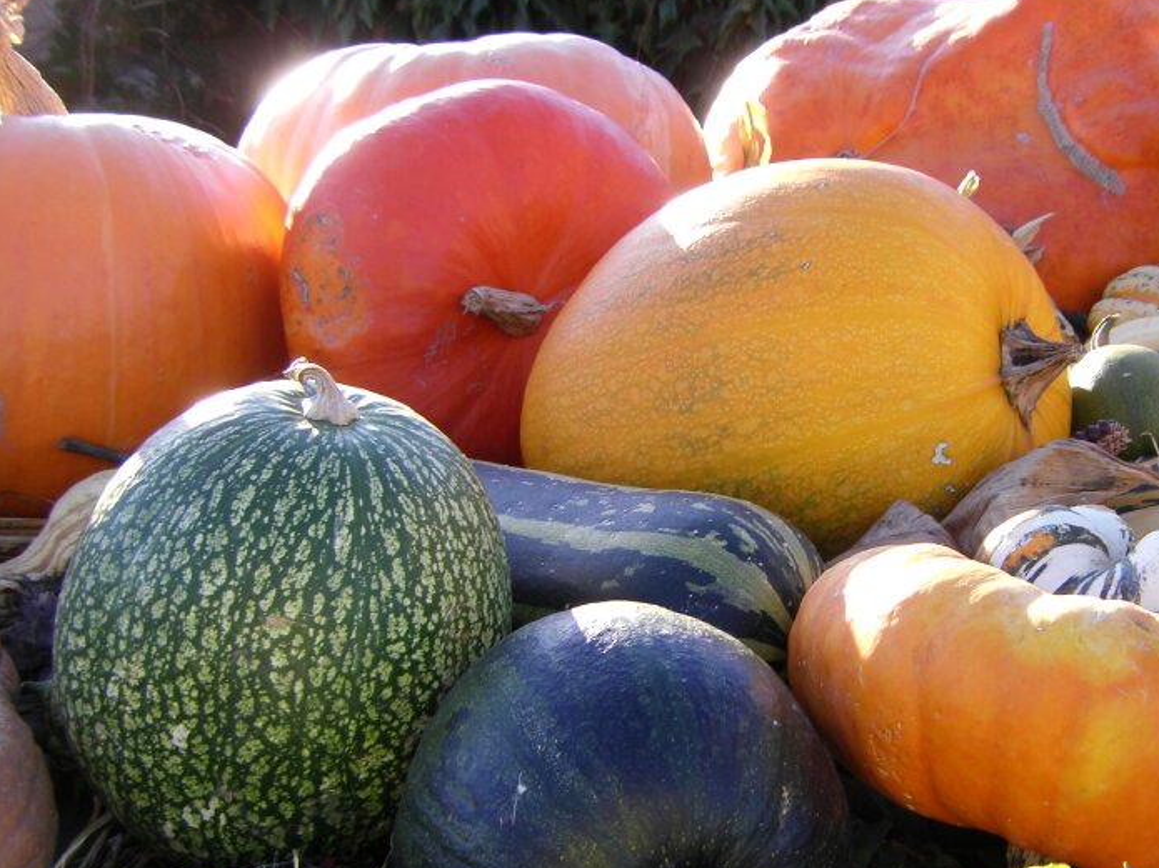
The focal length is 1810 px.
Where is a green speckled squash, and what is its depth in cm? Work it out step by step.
Pixel: (274, 618)
Edge pixels: (154, 843), (389, 404)
Size in pixels = sqrt((389 - 154)**2 + (843 - 404)**2) = 498 px
Physical size ~ 21.0 cm
Distance = focal length * physical size / size in pixels = 1810 * 21.0 / 498 = 76.3 cm
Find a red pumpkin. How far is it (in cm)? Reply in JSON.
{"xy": [1019, 112], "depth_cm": 144.7}
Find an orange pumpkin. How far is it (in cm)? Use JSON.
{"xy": [1068, 723], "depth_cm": 72.5}
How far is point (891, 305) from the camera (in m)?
0.952
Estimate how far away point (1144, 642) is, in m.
0.731
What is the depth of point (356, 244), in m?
0.994
